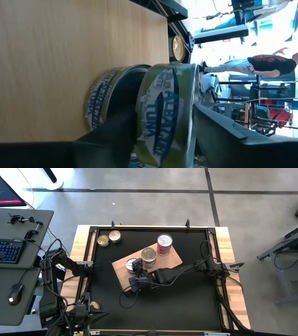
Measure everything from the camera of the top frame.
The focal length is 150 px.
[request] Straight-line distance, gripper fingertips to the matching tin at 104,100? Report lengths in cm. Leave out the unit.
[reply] 4.4
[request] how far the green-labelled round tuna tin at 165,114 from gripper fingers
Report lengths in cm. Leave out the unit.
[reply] 2.2
